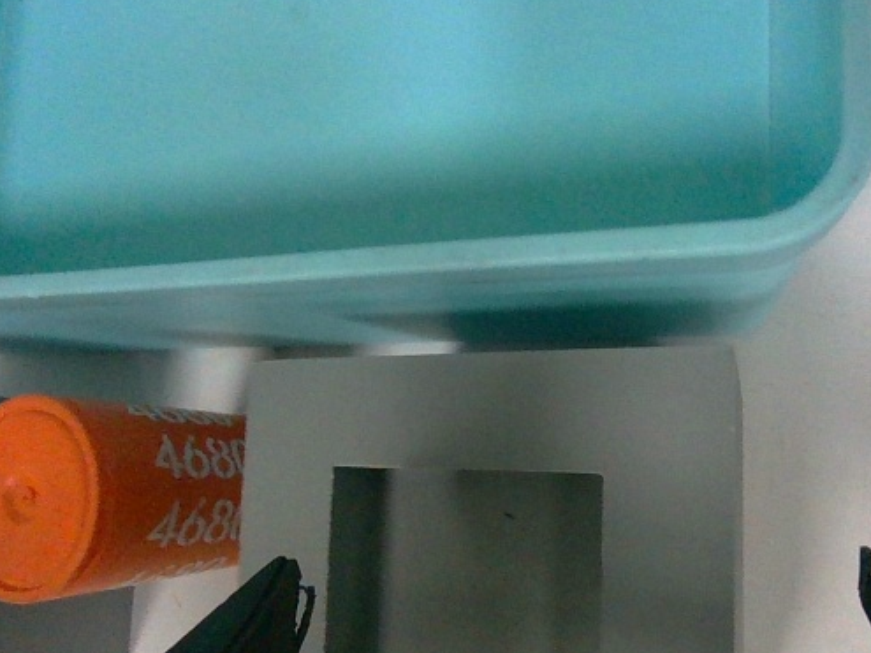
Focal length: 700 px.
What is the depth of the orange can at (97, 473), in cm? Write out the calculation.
Actual span ≈ 4.2 cm
Edge pixels: (91, 591), (102, 403)
Span in pixels = √((102 - 91)² + (591 - 403)²) = 188 px
Distance from the camera = focal length × actual span / span in pixels = 700 × 4.2 / 188 = 15.6 cm
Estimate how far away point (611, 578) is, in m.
0.11
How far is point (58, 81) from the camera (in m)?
0.28
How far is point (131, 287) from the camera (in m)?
0.12
